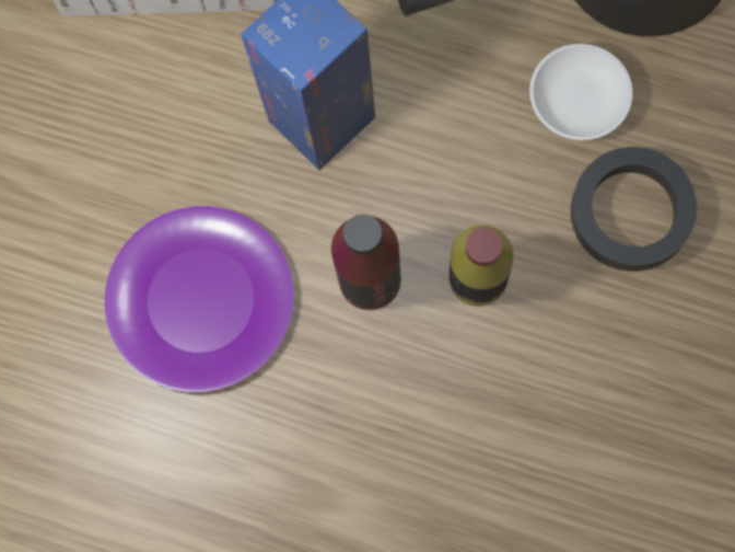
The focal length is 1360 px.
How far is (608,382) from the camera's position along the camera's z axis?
119.1 cm

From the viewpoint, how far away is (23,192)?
1254mm

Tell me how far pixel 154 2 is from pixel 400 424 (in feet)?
1.49

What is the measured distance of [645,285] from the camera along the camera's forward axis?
47.65 inches

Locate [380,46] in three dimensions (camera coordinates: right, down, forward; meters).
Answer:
(0.012, -0.215, 1.274)

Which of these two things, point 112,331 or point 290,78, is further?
point 112,331

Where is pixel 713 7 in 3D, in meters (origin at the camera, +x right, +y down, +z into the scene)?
(0.320, -0.248, 1.253)

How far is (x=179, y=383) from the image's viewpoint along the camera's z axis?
1.19m

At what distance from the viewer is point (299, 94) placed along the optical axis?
3.502 ft

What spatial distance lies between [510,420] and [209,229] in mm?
319

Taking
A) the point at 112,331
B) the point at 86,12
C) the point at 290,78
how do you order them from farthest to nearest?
the point at 86,12
the point at 112,331
the point at 290,78

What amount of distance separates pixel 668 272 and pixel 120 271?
0.49m

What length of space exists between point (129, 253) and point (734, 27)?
597 millimetres

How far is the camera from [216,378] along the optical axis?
1.19m

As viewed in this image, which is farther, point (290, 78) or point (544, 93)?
point (544, 93)

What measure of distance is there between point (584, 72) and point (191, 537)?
1.803 ft

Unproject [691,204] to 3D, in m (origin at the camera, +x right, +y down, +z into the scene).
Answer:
(0.287, -0.063, 1.202)

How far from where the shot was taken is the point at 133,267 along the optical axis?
122.1 centimetres

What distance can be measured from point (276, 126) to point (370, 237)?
229 millimetres

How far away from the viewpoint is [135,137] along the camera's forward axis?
1.26 metres

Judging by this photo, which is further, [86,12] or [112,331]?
[86,12]

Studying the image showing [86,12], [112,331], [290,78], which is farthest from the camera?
[86,12]

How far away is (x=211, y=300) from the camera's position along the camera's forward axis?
121.9cm
